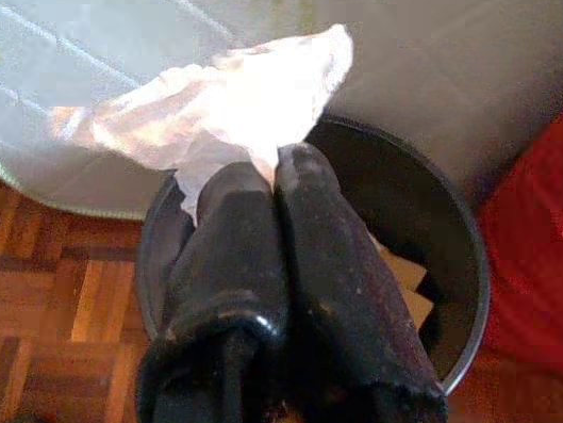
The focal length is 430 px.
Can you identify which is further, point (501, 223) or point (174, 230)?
point (501, 223)

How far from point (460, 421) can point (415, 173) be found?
389 mm

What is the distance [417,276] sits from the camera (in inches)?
17.93

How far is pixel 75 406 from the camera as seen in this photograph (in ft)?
1.946

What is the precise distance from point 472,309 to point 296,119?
33.3 centimetres

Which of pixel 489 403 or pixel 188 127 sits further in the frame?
pixel 489 403

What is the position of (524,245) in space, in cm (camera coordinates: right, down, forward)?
(25.0, 3.5, 45.6)

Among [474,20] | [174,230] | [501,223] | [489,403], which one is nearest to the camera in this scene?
[474,20]

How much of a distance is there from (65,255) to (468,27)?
2.108 feet

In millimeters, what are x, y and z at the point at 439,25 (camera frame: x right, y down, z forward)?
(117, -139, 331)

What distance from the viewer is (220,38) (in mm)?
348

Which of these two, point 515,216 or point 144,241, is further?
point 515,216

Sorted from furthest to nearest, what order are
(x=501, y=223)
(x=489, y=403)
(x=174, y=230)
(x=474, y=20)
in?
(x=489, y=403), (x=501, y=223), (x=174, y=230), (x=474, y=20)

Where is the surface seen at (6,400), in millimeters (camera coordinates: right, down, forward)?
(-400, 274, 599)

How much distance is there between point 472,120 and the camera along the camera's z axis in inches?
17.35

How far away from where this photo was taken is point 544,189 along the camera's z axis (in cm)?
40.9

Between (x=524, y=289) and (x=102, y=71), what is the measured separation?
1.612 ft

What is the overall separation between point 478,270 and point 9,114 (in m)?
0.502

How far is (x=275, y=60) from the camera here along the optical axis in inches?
4.03

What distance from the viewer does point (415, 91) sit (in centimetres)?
40.3

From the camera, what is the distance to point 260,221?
0.207 feet

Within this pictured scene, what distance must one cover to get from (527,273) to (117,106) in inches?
19.05

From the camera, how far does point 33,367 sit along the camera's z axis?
61.7 cm
